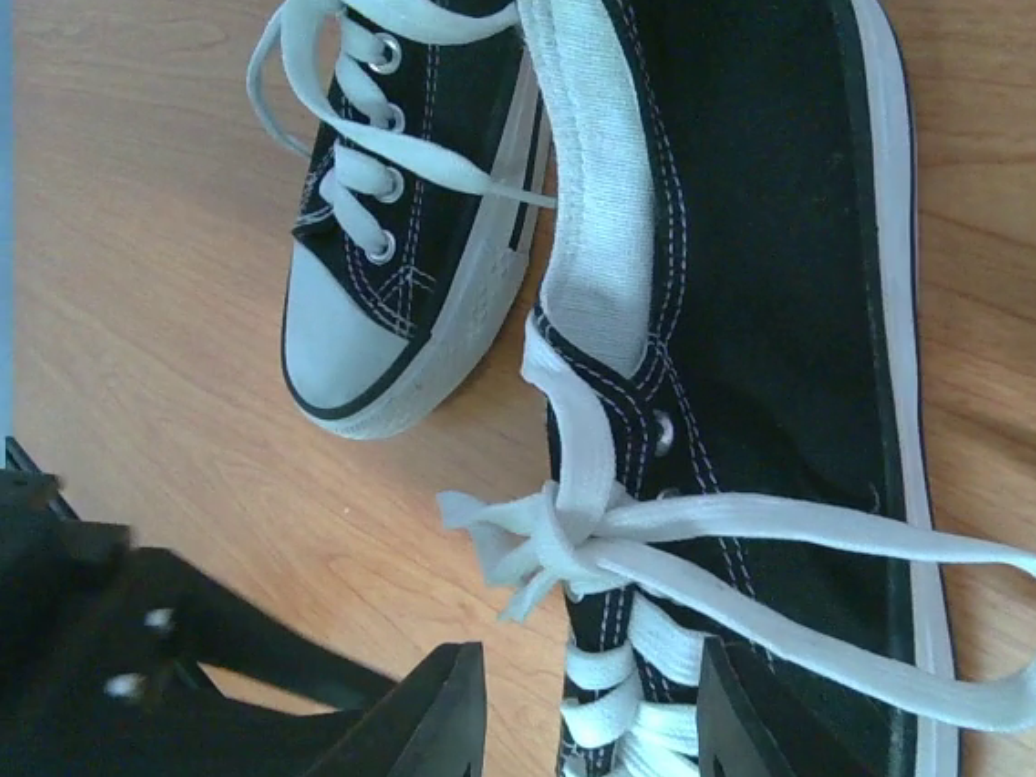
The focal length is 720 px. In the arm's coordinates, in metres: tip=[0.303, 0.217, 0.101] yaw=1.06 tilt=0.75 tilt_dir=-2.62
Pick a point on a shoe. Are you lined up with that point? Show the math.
Shoe: at (413, 236)
Spot straight below the gripper: (724, 607)
Offset right in the image: about -0.104 m
Offset up in the image: about 0.076 m
Image right, in the arm's axes = (cos(yaw), sin(yaw)) = (cos(1.06), sin(1.06)) = (0.489, 0.872)
Image up, in the arm's axes = (-sin(yaw), cos(yaw)) = (-0.872, 0.489)
Move = offset right * image right + offset up * image up = -0.104 * (0.489, 0.872) + 0.076 * (-0.872, 0.489) = (-0.117, -0.054) m
Target = tip + move = (0.303, 0.217) + (-0.117, -0.054) = (0.186, 0.163) m
Distance to move = sqrt((-0.117)^2 + (-0.054)^2) = 0.129 m
Lined up (within 0.02 m)? 0.129 >= 0.02, so no
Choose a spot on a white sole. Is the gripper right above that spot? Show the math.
White sole: at (491, 272)
Spot straight below the gripper: (724, 607)
Offset right in the image: about -0.094 m
Offset up in the image: about 0.067 m
Image right, in the arm's axes = (cos(yaw), sin(yaw)) = (cos(1.06), sin(1.06)) = (0.489, 0.872)
Image up, in the arm's axes = (-sin(yaw), cos(yaw)) = (-0.872, 0.489)
Move = offset right * image right + offset up * image up = -0.094 * (0.489, 0.872) + 0.067 * (-0.872, 0.489) = (-0.104, -0.049) m
Target = tip + move = (0.303, 0.217) + (-0.104, -0.049) = (0.199, 0.168) m
Distance to move = sqrt((-0.104)^2 + (-0.049)^2) = 0.115 m
Lined up (within 0.02 m)? 0.115 >= 0.02, so no
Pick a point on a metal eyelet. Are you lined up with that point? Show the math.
Metal eyelet: at (393, 53)
Spot straight below the gripper: (724, 607)
Offset right in the image: about -0.103 m
Offset up in the image: about 0.121 m
Image right, in the arm's axes = (cos(yaw), sin(yaw)) = (cos(1.06), sin(1.06)) = (0.489, 0.872)
Image up, in the arm's axes = (-sin(yaw), cos(yaw)) = (-0.872, 0.489)
Move = offset right * image right + offset up * image up = -0.103 * (0.489, 0.872) + 0.121 * (-0.872, 0.489) = (-0.156, -0.031) m
Target = tip + move = (0.303, 0.217) + (-0.156, -0.031) = (0.147, 0.186) m
Distance to move = sqrt((-0.156)^2 + (-0.031)^2) = 0.159 m
Lined up (within 0.02 m)? 0.159 >= 0.02, so no
